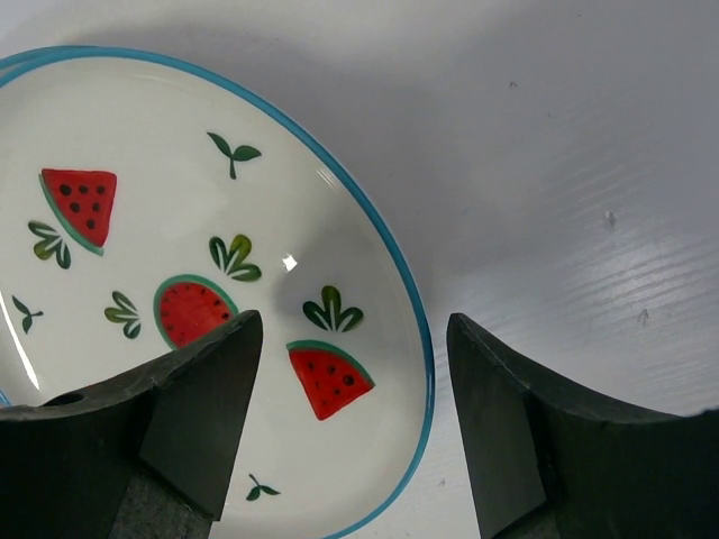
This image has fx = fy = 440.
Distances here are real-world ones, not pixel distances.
Pixel (174, 215) lies at a distance from pixel (210, 84) of about five centimetres.
From the camera's viewpoint, the closer of pixel (526, 451) and pixel (392, 483) is pixel (526, 451).
Going straight from pixel (495, 290) to pixel (392, 483) covers eleven centimetres.
